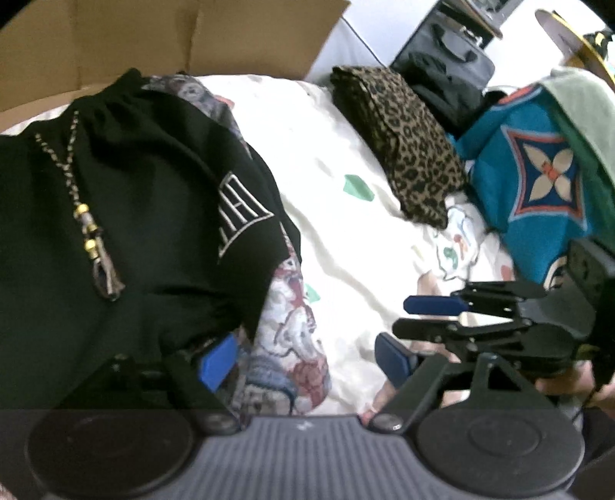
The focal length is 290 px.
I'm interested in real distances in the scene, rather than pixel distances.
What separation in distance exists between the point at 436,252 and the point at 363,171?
162 millimetres

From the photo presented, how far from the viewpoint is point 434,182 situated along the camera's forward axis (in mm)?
439

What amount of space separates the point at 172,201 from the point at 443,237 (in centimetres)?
38.2

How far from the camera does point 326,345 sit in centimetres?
27.1

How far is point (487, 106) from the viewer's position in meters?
0.435

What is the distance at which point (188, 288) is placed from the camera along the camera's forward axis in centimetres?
23.9

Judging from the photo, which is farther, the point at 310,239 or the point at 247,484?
the point at 310,239

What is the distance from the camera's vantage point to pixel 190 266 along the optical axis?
0.814 feet

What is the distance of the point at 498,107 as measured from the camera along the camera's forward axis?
0.393 m

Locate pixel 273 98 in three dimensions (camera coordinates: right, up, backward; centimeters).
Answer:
(-5.9, 28.8, -41.1)

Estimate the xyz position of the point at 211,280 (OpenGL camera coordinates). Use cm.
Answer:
(-8.7, -0.8, -24.9)

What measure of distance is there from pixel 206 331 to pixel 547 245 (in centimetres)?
55.1

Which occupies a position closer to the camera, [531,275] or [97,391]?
[97,391]

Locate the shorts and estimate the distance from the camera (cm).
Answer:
(127,215), 23.8 cm

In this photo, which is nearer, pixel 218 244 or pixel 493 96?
pixel 218 244

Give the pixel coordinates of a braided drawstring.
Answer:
(82,215)

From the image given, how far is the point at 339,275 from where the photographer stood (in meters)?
0.311

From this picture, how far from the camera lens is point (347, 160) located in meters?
0.406

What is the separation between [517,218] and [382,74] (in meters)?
0.385

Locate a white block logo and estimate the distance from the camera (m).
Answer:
(239, 215), 0.237 m

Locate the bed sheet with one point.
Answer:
(346, 238)
